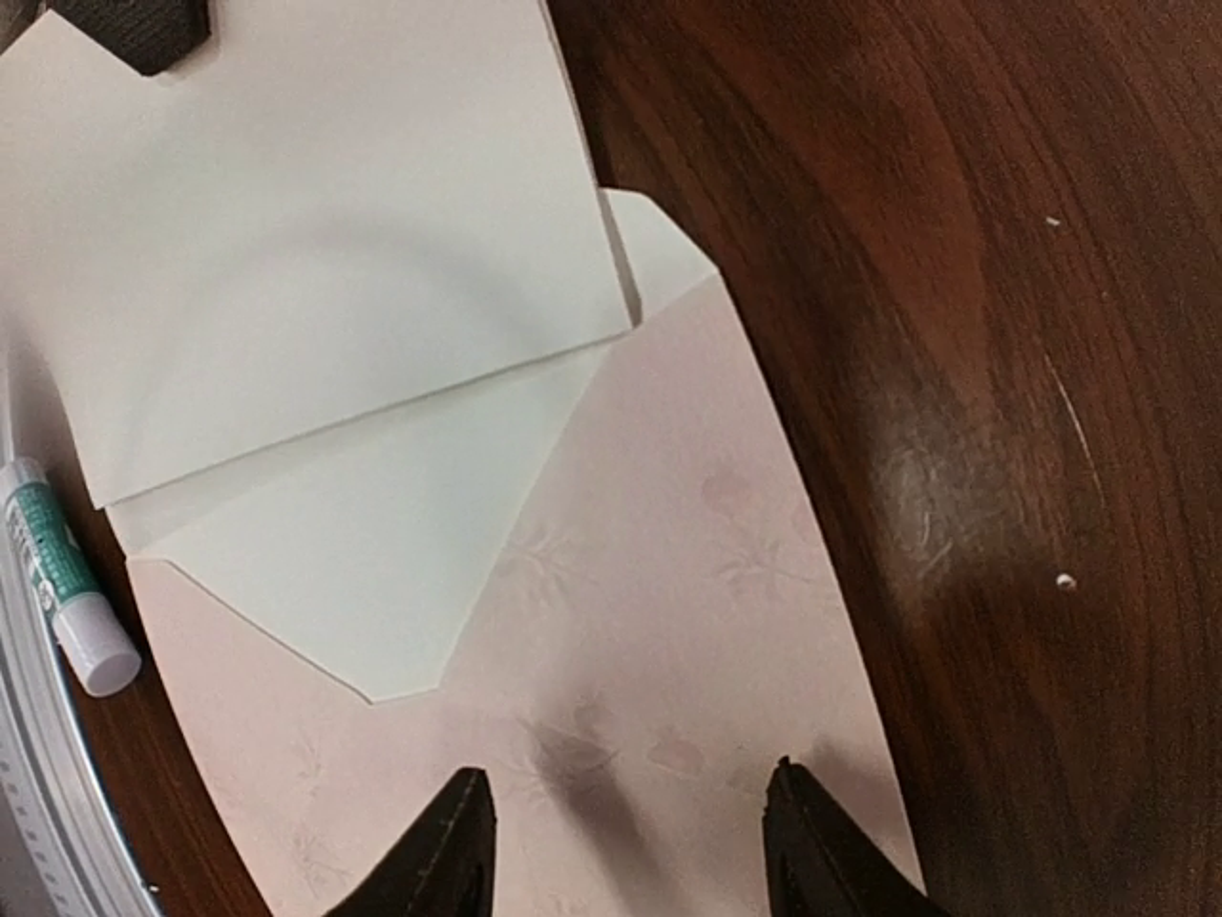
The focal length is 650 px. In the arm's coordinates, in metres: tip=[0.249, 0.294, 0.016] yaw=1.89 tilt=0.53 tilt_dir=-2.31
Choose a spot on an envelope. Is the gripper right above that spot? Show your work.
Envelope: at (655, 644)
Spot straight below the gripper: (643, 780)
Error right in the image ≈ 0.003 m
Error up in the image ≈ 0.024 m
Image right, in the arm's axes = (cos(yaw), sin(yaw)) = (cos(1.89), sin(1.89)) = (-0.314, 0.949)
Image up, in the arm's axes = (-sin(yaw), cos(yaw)) = (-0.949, -0.314)
Move = error right × image right + error up × image up = 0.003 × (-0.314, 0.949) + 0.024 × (-0.949, -0.314) = (-0.024, -0.005) m
Target = tip + move = (0.249, 0.294) + (-0.024, -0.005) = (0.225, 0.289) m
Length of the move = √((-0.024)² + (-0.005)²) = 0.025 m
Lined up (within 0.02 m)? 0.025 ≥ 0.02, so no
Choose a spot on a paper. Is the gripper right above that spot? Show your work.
Paper: at (354, 535)
Spot straight below the gripper: (643, 780)
Error right in the image ≈ -0.056 m
Error up in the image ≈ 0.041 m
Image right, in the arm's axes = (cos(yaw), sin(yaw)) = (cos(1.89), sin(1.89)) = (-0.314, 0.949)
Image up, in the arm's axes = (-sin(yaw), cos(yaw)) = (-0.949, -0.314)
Move = error right × image right + error up × image up = -0.056 × (-0.314, 0.949) + 0.041 × (-0.949, -0.314) = (-0.021, -0.066) m
Target = tip + move = (0.249, 0.294) + (-0.021, -0.066) = (0.228, 0.228) m
Length of the move = √((-0.021)² + (-0.066)²) = 0.069 m
Lined up (within 0.02 m)? 0.069 ≥ 0.02, so no
